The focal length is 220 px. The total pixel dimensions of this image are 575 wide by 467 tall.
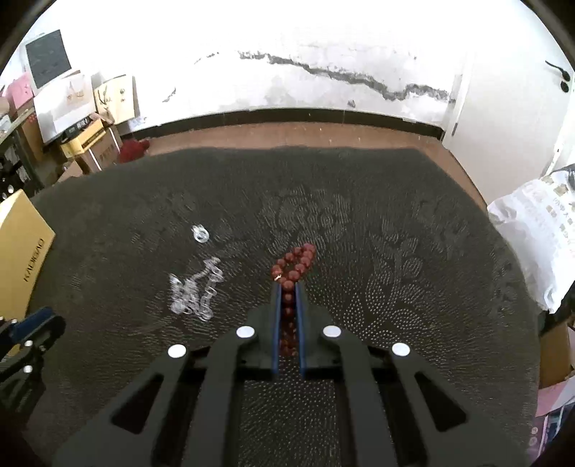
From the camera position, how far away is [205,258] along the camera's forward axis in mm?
187

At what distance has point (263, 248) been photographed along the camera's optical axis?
0.193 m

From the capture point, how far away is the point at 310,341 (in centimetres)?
7.4

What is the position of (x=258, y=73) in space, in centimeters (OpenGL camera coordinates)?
(-18.3, 97.4, -105.4)

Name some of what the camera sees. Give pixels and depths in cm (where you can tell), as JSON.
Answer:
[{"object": "tangled silver chain", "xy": [194, 291]}, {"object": "white bag", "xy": [531, 234]}, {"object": "small silver pendant", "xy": [201, 234], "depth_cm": 20.3}, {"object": "red bead bracelet", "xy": [296, 262]}]

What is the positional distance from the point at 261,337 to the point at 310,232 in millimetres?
136

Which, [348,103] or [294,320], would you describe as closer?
[294,320]

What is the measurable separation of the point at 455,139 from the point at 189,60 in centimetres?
181.9

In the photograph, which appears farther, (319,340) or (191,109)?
(191,109)

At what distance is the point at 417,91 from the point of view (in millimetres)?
1060

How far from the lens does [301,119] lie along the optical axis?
4.261ft

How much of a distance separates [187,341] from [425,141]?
1.698 m

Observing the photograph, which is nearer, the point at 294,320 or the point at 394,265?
the point at 294,320

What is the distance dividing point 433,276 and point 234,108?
4.781ft

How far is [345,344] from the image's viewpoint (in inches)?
2.73

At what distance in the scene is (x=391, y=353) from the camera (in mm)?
63

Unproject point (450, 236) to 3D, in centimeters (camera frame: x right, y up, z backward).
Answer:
(18.0, -0.1, -19.8)

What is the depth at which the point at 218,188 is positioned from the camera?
0.800 ft
